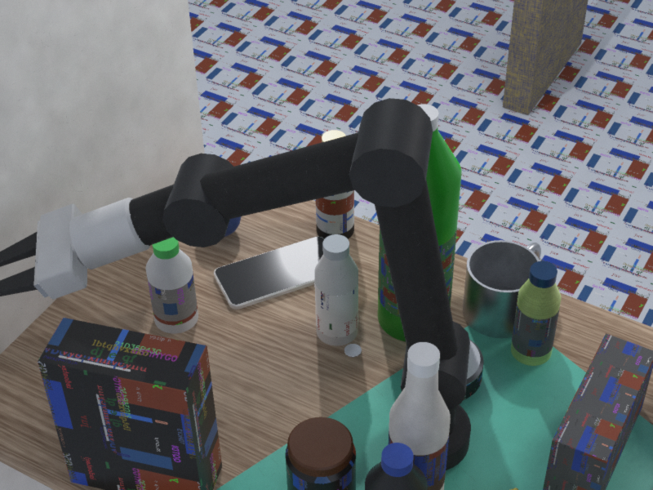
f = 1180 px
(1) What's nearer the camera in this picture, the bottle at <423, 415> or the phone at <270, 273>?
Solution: The bottle
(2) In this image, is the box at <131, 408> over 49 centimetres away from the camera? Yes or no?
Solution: Yes
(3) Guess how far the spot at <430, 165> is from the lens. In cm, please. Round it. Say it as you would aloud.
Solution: One hundred twenty-five centimetres
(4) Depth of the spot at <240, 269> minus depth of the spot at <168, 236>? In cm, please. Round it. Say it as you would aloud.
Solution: Thirty centimetres
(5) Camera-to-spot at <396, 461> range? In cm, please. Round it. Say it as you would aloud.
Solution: One hundred eleven centimetres
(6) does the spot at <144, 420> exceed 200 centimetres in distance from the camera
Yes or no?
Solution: No
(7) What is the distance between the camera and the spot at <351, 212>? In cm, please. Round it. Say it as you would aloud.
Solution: One hundred fifty-three centimetres
